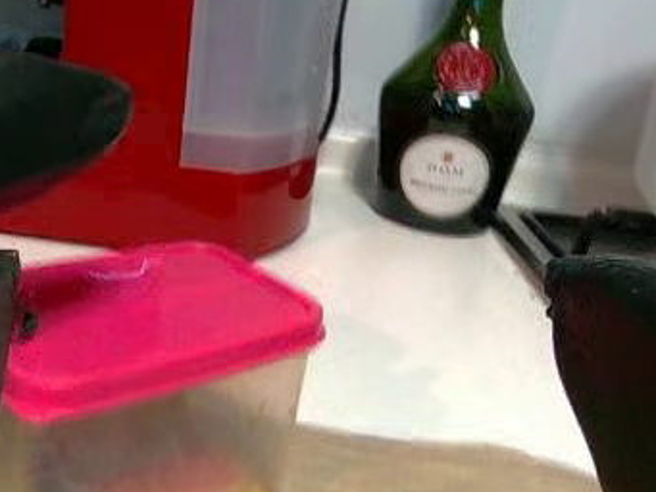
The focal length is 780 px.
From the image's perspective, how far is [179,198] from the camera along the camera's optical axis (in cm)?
40.5

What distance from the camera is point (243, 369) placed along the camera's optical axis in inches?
7.60

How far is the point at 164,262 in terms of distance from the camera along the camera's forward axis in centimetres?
23.3

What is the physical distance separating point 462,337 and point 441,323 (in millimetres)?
15

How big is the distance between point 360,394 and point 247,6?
7.68 inches

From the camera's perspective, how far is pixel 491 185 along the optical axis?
525 mm

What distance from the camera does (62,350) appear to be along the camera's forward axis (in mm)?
174

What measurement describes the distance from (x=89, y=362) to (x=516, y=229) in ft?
1.350

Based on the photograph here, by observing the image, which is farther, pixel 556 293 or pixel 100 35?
pixel 100 35

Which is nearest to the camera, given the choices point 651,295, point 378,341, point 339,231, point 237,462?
point 651,295

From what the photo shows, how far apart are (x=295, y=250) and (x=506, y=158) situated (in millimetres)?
160

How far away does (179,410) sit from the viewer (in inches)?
7.71

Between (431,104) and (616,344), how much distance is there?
17.03 inches

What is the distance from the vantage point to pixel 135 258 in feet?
0.764

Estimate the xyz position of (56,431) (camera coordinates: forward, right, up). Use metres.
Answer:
(0.170, -0.061, -0.042)

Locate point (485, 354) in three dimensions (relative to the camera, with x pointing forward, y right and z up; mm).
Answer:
(374, 71, -50)

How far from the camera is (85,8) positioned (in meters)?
0.370

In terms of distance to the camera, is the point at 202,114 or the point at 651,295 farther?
the point at 202,114

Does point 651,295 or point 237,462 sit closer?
point 651,295

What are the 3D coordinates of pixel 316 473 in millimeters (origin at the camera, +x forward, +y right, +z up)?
(258, -5, -74)

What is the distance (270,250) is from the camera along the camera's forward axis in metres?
0.446

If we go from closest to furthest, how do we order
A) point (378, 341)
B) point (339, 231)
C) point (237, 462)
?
point (237, 462) → point (378, 341) → point (339, 231)

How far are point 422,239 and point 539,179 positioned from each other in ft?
0.511
